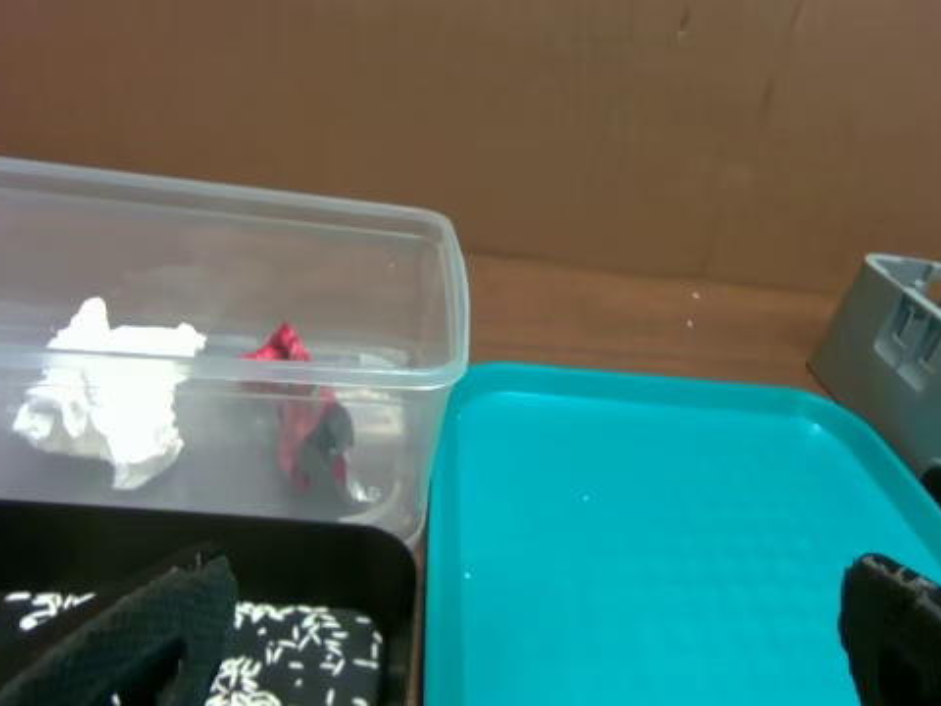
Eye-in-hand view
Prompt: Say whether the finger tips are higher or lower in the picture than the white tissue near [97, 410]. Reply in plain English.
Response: In the picture, the finger tips appear lower than the white tissue near [97, 410].

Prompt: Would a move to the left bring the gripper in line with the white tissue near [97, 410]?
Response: yes

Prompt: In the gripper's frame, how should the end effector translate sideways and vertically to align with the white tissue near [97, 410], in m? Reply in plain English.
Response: To center the white tissue near [97, 410] on the tool axis, the gripper moves 0.166 m left and 0.050 m down.

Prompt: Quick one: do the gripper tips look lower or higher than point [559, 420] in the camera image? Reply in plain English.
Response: The gripper tips are lower in the camera image.

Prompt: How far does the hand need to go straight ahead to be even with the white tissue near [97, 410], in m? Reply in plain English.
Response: Along the gripper's pointing direction, the white tissue near [97, 410] lies ahead of the fingertips by 0.132 m.

